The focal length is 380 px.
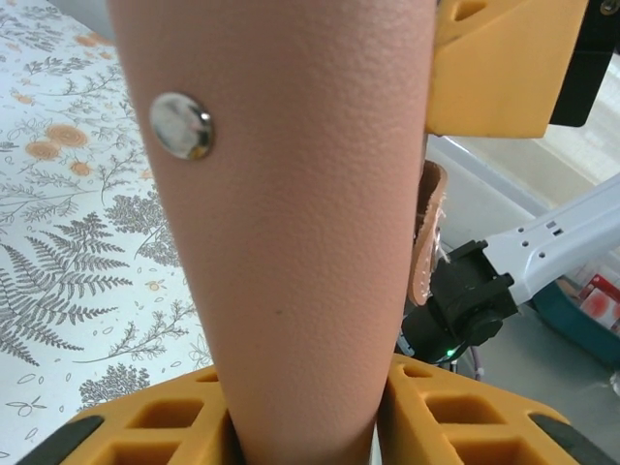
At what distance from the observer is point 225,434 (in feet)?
0.212

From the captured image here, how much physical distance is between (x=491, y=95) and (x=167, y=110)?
0.203 feet

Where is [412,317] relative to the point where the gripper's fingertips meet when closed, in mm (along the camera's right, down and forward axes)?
(123, 65, 355)

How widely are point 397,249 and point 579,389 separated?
77.2 centimetres

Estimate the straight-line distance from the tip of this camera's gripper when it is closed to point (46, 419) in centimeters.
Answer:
23.6

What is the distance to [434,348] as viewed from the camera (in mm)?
426

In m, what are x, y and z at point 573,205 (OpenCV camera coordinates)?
(0.260, -0.026, 0.368)

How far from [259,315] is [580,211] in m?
0.409

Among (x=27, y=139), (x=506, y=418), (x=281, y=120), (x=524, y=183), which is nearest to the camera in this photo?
(x=281, y=120)

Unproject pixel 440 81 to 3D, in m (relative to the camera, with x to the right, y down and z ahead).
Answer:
(0.024, -0.027, 0.068)

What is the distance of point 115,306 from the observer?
12.39 inches

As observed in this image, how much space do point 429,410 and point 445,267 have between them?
1.175ft

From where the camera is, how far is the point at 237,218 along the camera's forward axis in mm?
45

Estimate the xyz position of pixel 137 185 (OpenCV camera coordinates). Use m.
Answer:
(-0.190, -0.053, 0.426)

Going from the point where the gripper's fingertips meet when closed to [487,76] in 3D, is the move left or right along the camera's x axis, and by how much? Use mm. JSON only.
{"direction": "right", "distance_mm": 32}

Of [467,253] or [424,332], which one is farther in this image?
[424,332]

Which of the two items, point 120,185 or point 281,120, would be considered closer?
point 281,120

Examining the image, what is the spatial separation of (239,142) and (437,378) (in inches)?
2.45

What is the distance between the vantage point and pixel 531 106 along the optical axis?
0.255 feet

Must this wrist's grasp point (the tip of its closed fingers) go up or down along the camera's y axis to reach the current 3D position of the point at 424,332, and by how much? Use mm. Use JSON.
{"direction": "down", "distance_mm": 77}

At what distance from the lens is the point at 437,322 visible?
1.370 feet

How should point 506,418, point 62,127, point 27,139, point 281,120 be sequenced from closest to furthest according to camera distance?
point 281,120, point 506,418, point 27,139, point 62,127

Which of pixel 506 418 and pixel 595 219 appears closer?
pixel 506 418

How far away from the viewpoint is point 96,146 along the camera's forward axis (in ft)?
1.430

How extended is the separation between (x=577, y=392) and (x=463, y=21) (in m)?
0.755

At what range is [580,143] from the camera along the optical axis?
2.078ft

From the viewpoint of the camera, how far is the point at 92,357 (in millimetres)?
278
